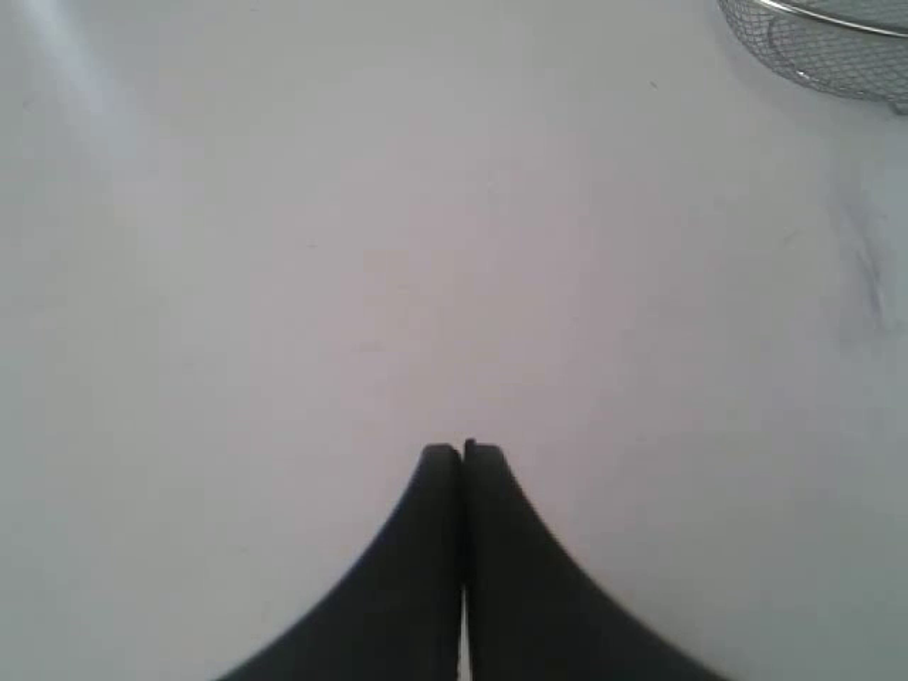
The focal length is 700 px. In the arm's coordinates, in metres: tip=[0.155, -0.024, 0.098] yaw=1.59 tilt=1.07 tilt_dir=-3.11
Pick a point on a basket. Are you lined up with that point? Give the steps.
Basket: pixel (837, 56)
Where the gripper would land, going straight down: (469, 665)
Gap right in the image ≈ 0.168 m
Gap up in the image ≈ 0.234 m
Image right, in the arm's axes = (cos(yaw), sin(yaw)) = (cos(1.59), sin(1.59)) = (-0.019, 1.000)
Image up, in the arm's axes = (-sin(yaw), cos(yaw)) = (-1.000, -0.019)
Move = gap right · image right + gap up · image up = 0.168 · (-0.019, 1.000) + 0.234 · (-1.000, -0.019) = (-0.237, 0.164) m
Target = tip + move = (0.155, -0.024) + (-0.237, 0.164) = (-0.082, 0.140) m
Length of the move = √((-0.237)² + 0.164²) = 0.288 m
Lined up (within 0.02 m)? 0.288 ≥ 0.02, so no
